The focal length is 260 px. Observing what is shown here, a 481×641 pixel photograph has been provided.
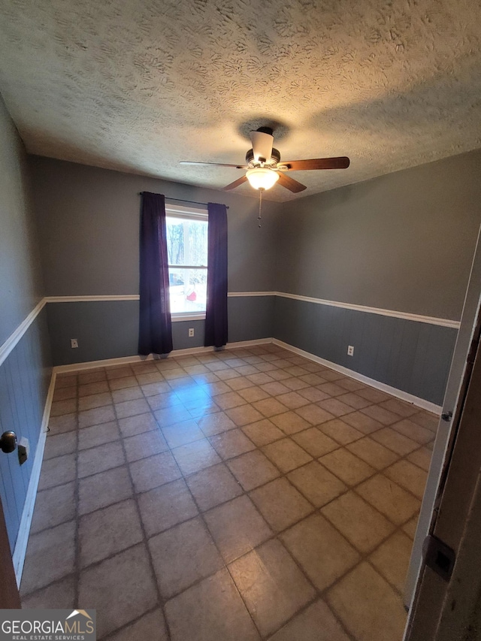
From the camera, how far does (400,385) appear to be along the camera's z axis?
2.82 meters

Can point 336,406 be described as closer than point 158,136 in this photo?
No

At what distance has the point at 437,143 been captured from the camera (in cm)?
209

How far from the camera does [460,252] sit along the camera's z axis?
2.32 meters

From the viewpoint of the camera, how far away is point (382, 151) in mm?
2285

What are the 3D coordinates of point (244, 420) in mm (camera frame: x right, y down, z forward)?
(37, 902, 2338)

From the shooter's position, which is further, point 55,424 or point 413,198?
point 413,198

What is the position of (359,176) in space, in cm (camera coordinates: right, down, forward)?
(134, -162, 292)

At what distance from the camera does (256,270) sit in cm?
431

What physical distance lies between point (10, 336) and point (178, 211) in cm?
267

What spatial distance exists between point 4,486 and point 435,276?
3356 millimetres

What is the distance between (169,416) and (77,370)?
160 centimetres

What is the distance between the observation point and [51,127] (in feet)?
6.88

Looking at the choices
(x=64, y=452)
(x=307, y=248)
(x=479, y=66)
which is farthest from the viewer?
(x=307, y=248)

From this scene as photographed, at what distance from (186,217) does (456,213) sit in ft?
9.94

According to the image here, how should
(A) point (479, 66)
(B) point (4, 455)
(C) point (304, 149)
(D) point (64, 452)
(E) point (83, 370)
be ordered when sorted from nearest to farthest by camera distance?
(B) point (4, 455) < (A) point (479, 66) < (D) point (64, 452) < (C) point (304, 149) < (E) point (83, 370)

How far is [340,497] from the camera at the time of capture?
1602mm

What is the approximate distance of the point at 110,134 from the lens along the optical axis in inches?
86.1

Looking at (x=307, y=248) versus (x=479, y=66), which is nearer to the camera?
(x=479, y=66)

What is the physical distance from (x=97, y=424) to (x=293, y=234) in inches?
140

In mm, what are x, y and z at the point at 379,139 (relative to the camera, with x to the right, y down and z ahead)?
(1117, -1452, 2076)

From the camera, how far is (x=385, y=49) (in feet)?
4.05

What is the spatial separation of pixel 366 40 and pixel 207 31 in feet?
2.40
